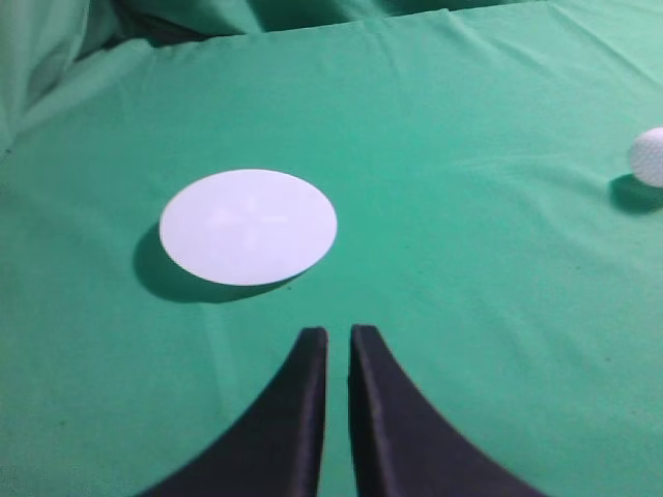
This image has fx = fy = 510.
How far must the arm move sideways so the gripper is aligned with the round white plate at (244,227)?
Left 0.063 m.
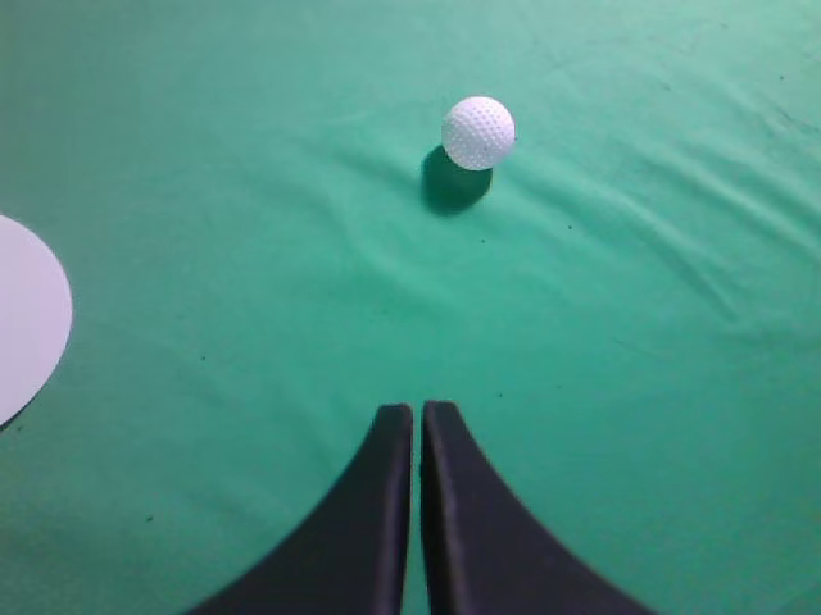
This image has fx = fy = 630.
How far must the arm move sideways so the gripper is aligned with the round white plate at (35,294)?
Left 0.181 m.
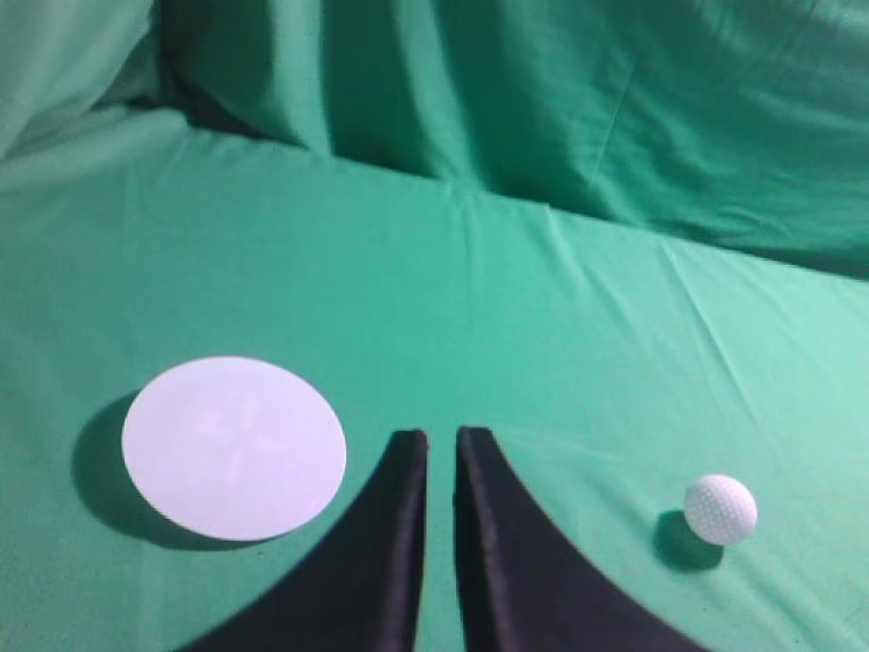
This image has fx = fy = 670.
How far must the arm move sideways so the gripper is aligned with the round white plate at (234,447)?
Left 0.113 m.
